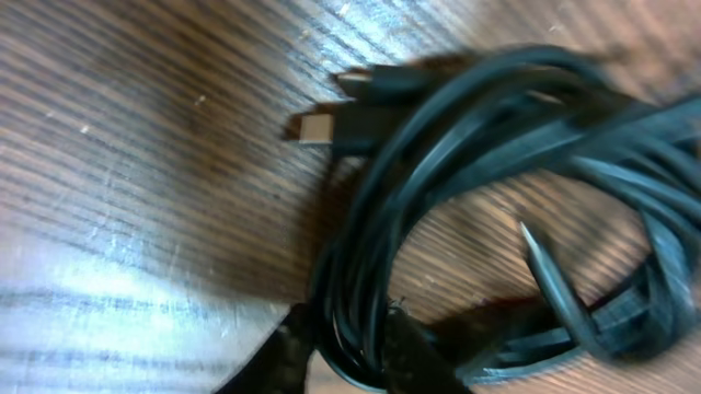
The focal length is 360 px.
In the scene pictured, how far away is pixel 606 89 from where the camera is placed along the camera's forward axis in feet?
0.330

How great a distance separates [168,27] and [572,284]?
0.149m

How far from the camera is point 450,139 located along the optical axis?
85 millimetres

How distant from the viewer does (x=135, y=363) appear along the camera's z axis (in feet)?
0.313

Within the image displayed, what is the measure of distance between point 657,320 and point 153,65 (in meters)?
0.177

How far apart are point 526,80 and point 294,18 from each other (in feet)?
0.188

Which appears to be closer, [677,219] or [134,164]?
[134,164]

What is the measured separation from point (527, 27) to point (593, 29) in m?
0.022

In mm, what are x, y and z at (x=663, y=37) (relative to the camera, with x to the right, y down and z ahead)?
(93, -48, 105)

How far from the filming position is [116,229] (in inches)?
3.26

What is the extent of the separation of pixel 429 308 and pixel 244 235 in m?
0.064

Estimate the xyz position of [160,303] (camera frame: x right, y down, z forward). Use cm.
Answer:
(-5.0, 2.8, 9.2)

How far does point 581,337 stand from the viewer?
12.0 centimetres

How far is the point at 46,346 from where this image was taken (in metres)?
0.088

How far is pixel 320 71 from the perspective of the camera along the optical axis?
8.3cm

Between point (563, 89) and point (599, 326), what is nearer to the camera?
point (563, 89)

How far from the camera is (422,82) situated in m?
0.086

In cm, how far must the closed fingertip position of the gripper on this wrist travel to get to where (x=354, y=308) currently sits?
0.5

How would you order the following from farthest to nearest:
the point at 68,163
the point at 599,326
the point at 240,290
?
the point at 599,326
the point at 240,290
the point at 68,163

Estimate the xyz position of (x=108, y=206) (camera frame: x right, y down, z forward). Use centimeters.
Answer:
(-5.5, 0.2, 8.1)

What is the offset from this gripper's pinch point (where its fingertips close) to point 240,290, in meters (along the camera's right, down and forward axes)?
(-0.029, -0.008, 0.001)

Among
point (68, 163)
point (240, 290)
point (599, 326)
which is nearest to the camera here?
point (68, 163)

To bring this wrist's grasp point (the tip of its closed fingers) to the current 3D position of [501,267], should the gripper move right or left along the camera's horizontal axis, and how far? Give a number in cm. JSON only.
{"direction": "right", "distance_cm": 5.1}

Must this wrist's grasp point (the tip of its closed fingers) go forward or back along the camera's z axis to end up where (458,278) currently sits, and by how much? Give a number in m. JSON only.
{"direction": "forward", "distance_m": 0.020}

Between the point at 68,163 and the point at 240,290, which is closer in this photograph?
the point at 68,163

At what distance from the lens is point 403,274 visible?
0.109m
